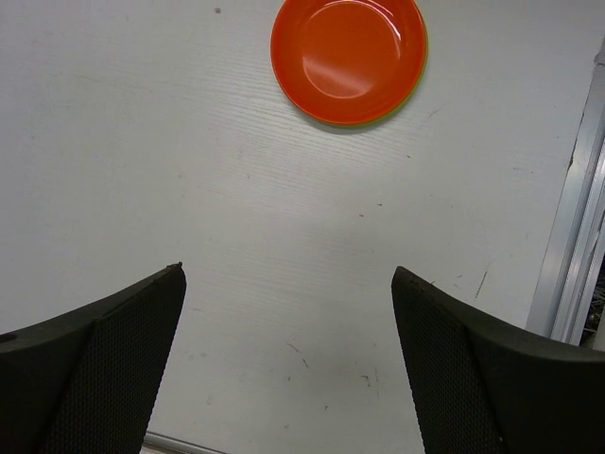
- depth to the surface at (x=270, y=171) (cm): 39.8
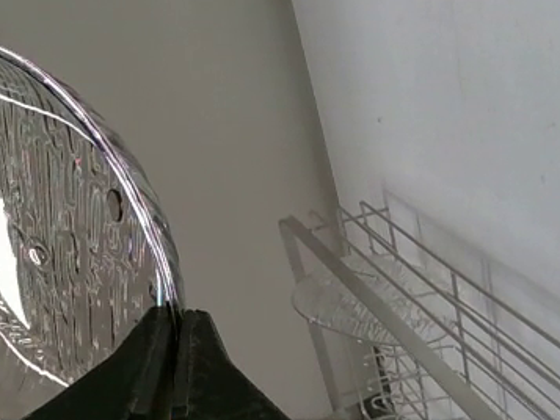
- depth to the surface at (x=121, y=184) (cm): 15.0
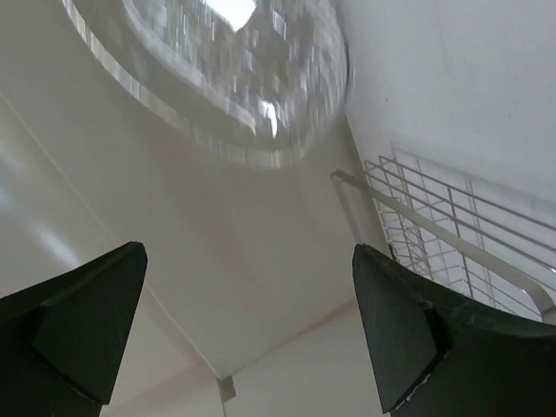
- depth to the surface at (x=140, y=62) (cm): 63.0
